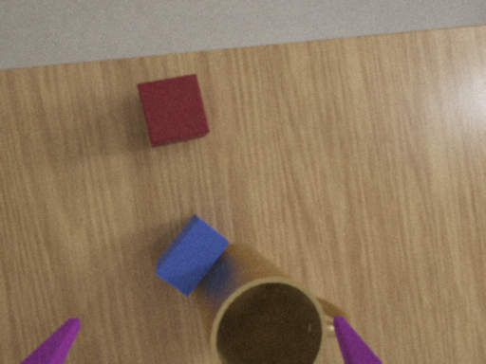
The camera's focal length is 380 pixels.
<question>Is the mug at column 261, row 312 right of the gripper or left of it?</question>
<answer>Right.</answer>
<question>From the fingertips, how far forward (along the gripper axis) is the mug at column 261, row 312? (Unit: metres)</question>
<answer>0.152 metres.</answer>
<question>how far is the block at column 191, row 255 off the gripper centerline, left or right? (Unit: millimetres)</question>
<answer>24 millimetres left.</answer>
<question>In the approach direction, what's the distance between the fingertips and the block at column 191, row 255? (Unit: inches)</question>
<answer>5.4 inches.</answer>
